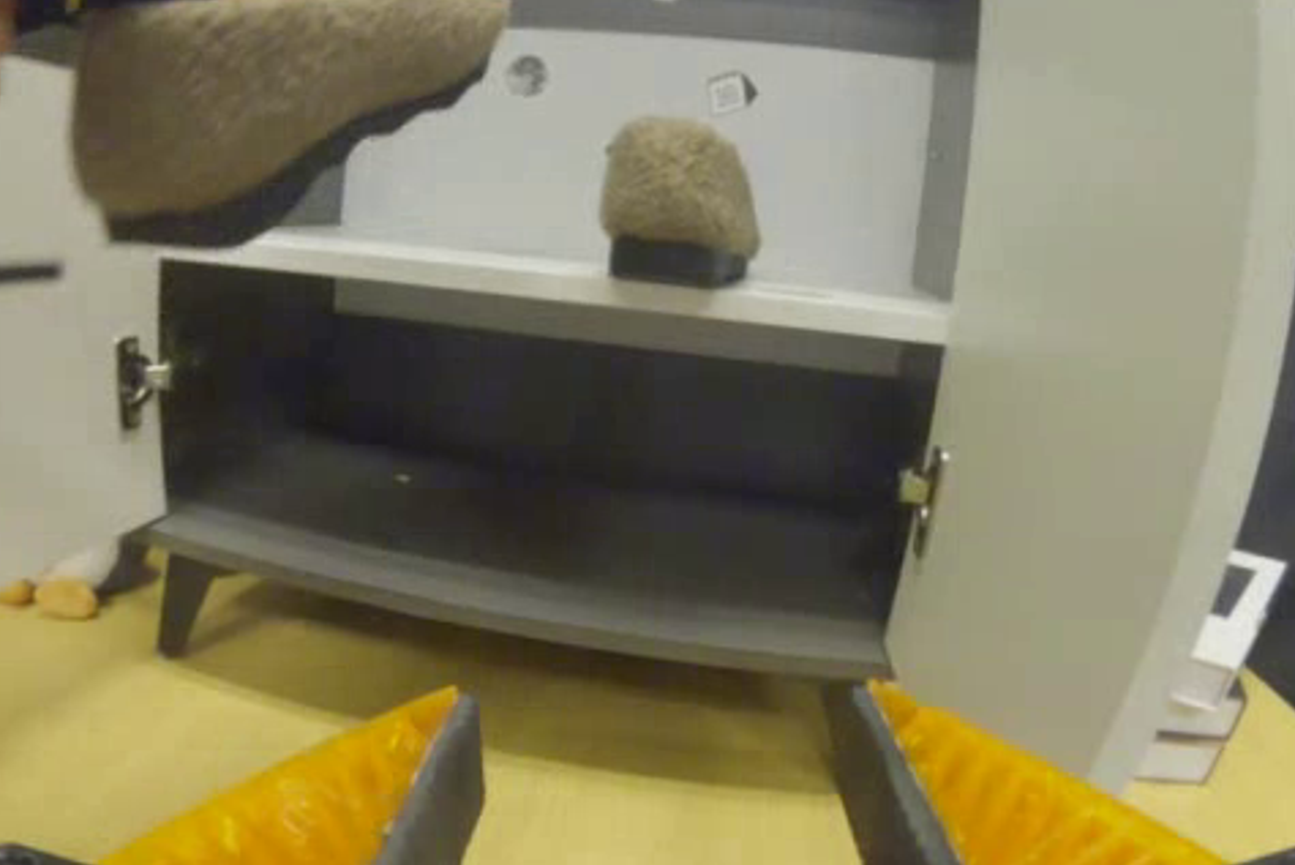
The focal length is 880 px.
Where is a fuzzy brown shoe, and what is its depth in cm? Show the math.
Location: (685, 236)
Opposite edges: (603, 201), (751, 201)
Size in pixels = 751 - 603 = 148 px
Actual size: about 6.9 cm
Depth = focal length * actual size / size in pixels = 880 * 6.9 / 148 = 41.0 cm
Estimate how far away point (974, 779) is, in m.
0.111
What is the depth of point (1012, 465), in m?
0.288
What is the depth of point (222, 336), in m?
0.545
